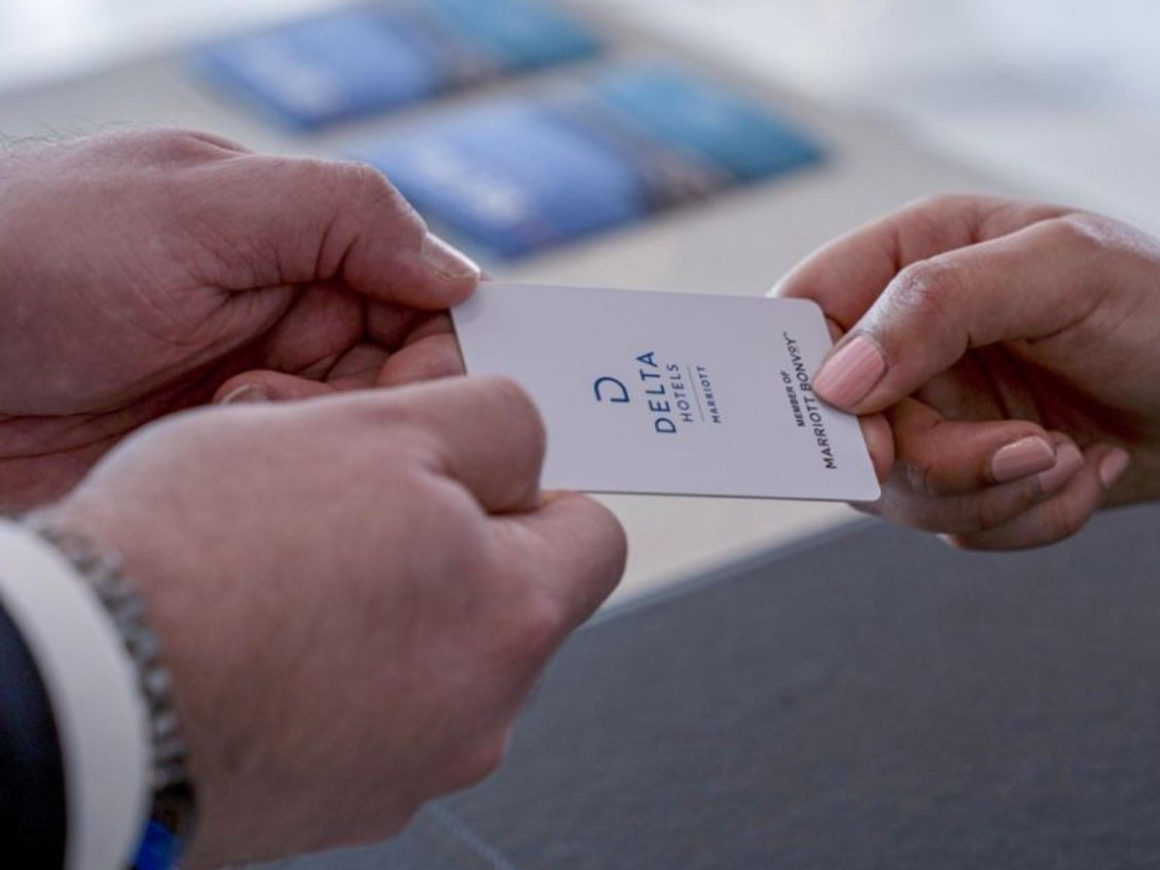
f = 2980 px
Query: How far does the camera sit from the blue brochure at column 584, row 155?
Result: 1089mm
